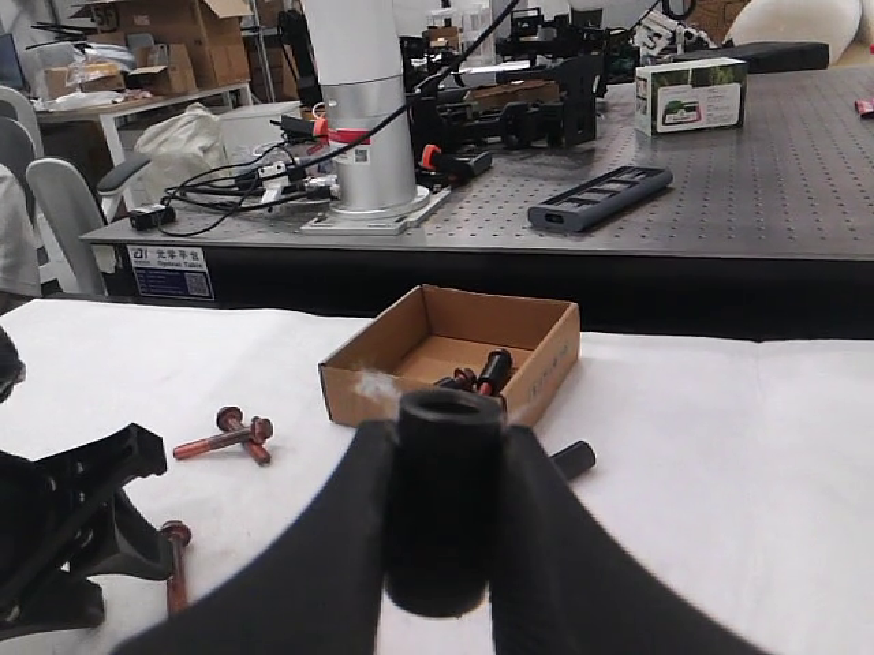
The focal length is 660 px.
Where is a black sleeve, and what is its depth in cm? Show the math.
Location: (440, 524)
Edge pixels: (430, 617), (455, 389)
Size in the image = √((455 - 430)² + (617 - 389)²) = 229 px
True size ≈ 3.7 cm
Depth = focal length · true size / size in the image = 660 · 3.7 / 229 = 10.7 cm
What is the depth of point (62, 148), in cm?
343.0
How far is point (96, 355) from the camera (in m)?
0.664
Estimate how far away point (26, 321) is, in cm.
77.2
